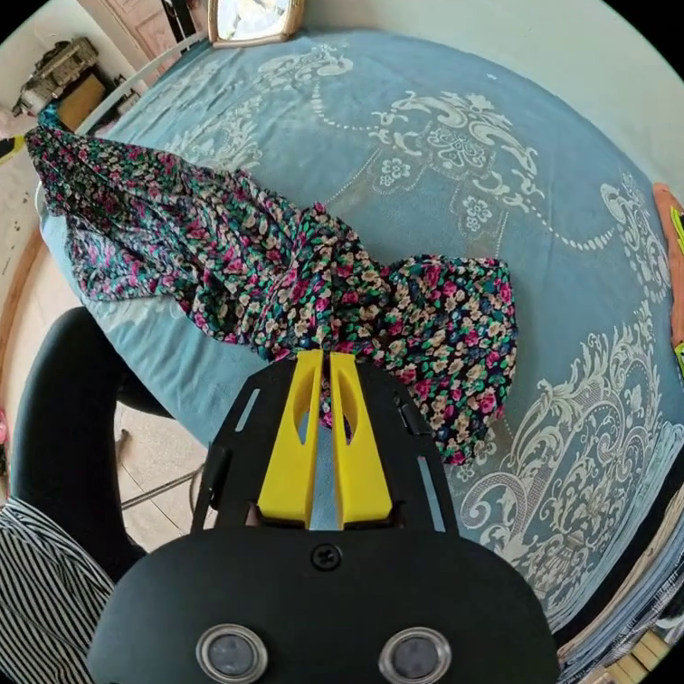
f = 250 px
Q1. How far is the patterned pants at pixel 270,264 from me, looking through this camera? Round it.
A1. 10 in

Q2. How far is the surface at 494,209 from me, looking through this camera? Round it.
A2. 11 in

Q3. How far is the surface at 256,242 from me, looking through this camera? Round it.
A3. 10 in

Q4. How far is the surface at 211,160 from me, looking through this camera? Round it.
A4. 14 in

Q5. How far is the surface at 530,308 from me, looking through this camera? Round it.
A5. 10 in

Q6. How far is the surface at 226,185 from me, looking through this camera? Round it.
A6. 12 in

